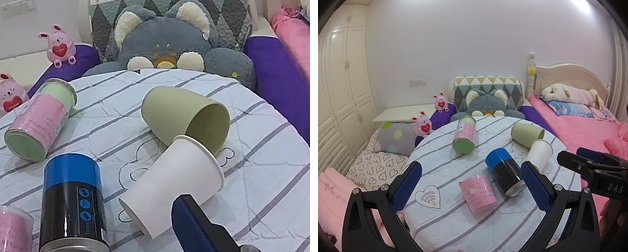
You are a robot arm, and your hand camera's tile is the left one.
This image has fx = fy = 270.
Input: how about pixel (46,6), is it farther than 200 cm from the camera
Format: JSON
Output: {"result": false}
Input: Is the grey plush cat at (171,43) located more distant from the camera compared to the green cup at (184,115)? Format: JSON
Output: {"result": true}
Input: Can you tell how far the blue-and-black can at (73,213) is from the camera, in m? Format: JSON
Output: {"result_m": 0.22}
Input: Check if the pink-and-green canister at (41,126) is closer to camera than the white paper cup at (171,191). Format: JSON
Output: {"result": false}
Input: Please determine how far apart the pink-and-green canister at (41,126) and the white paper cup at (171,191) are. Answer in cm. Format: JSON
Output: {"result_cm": 22}
